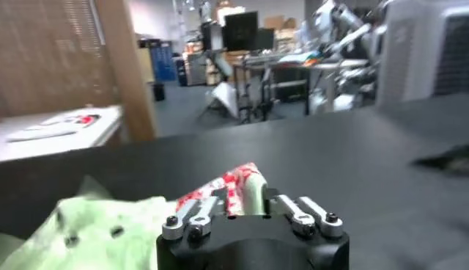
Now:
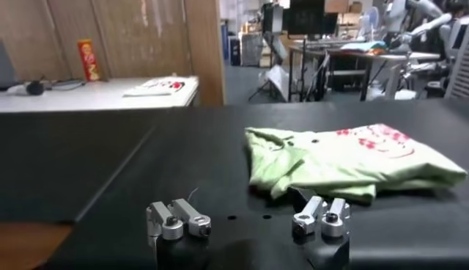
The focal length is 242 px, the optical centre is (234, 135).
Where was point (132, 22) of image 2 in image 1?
[34, 48]
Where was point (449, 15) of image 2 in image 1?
[369, 25]
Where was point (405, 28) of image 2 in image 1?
[335, 38]
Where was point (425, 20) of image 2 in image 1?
[349, 31]
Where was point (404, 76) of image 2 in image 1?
[339, 84]
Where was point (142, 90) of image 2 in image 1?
[38, 131]
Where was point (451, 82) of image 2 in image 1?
[379, 85]
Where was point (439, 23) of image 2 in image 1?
[361, 32]
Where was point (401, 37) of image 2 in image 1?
[331, 47]
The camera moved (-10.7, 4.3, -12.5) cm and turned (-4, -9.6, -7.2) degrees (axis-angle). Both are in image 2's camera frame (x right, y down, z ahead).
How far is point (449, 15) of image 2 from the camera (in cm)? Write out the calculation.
Same point in image 1: (369, 25)
Lens distortion: small
Corrected for the turn = (369, 25) rotated by (4, 9.6, 7.2) degrees = (451, 12)
Disparity in y = 12 − 15 = -3 px, too small to triangulate
Depth by eye ≈ 225.1 cm
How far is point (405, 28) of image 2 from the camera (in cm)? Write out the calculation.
Same point in image 1: (335, 38)
Lens distortion: small
Corrected for the turn = (335, 38) rotated by (4, 9.6, 7.2) degrees = (405, 25)
Disparity in y = 25 − 28 = -3 px, too small to triangulate
Depth by eye ≈ 258.9 cm
